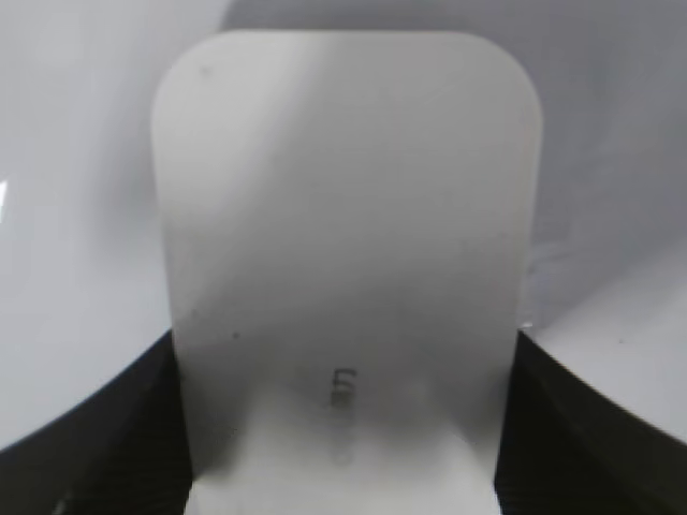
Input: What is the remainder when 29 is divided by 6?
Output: The remainder is 5.
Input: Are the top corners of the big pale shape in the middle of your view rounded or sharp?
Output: The top corners are rounded.
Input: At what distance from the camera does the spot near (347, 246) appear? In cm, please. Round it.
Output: 9 cm
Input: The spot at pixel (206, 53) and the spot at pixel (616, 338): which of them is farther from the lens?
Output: the spot at pixel (616, 338)
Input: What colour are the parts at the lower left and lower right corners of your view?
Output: Black or very dark
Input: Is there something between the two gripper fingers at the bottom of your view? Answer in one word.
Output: Yes
